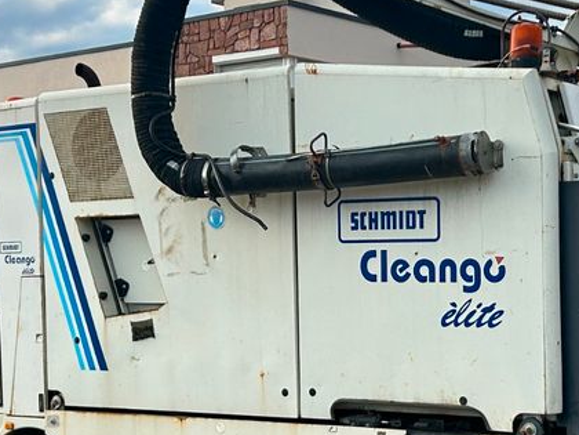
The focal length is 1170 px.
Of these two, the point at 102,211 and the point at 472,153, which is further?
the point at 102,211

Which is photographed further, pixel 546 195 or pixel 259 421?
pixel 259 421

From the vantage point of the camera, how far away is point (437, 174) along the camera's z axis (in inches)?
210

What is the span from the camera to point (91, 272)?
6.74 m

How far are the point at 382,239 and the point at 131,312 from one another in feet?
5.56

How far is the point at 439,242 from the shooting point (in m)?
5.51

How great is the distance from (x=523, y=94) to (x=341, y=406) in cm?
178

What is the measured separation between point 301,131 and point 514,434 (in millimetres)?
1860

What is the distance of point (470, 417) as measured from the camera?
547 cm

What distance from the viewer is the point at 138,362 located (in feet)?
21.5

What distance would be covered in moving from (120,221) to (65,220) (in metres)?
0.35

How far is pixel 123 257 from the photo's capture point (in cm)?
673

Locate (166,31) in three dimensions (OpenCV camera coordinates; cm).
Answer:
(-65, -99, 644)

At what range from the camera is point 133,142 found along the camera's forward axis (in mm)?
6542

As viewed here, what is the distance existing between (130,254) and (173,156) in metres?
0.77

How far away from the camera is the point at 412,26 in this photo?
7053mm

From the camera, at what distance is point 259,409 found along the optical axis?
609cm

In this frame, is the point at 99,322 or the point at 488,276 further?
the point at 99,322

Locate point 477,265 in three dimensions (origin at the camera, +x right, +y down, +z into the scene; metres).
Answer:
(0.87, 0.22, 5.38)

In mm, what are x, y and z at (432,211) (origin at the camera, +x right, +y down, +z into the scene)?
(676, -27, 5534)

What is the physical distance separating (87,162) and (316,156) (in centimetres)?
166
